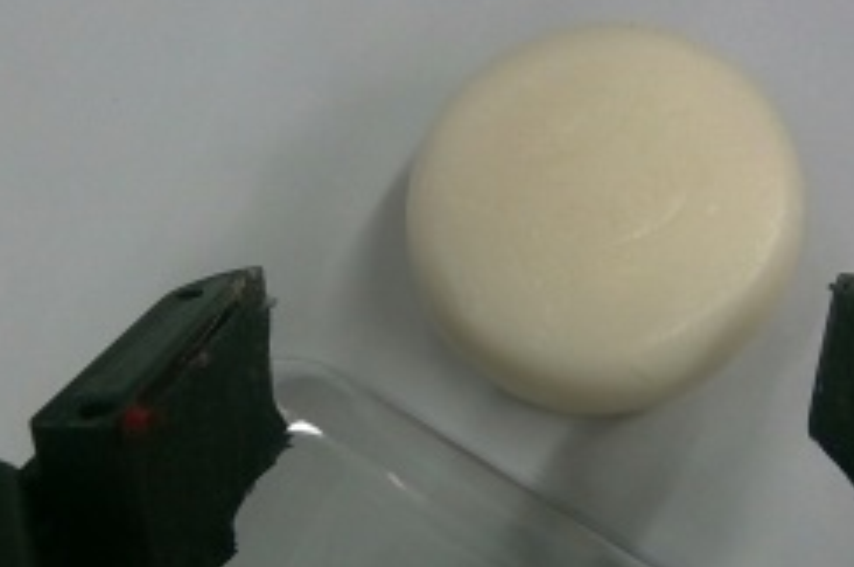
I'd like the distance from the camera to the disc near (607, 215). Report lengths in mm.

about 122 mm

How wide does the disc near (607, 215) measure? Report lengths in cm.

about 7 cm

